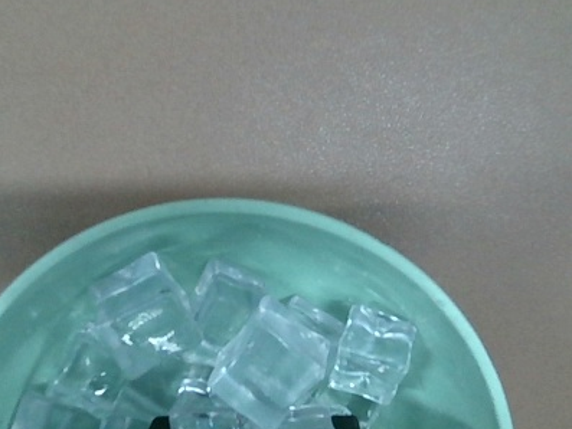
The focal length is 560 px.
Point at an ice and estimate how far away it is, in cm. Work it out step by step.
Pixel: (376, 341)
Opposite edges: (361, 394), (386, 313)
Size in the image = sqrt((386 - 361)^2 + (394 - 313)^2) = 85 px
True size ≈ 2.4 cm
Depth = focal length * true size / size in the image = 560 * 2.4 / 85 = 15.8 cm
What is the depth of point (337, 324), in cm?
15.6
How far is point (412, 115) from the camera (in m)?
0.166
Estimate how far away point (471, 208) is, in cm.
17.0
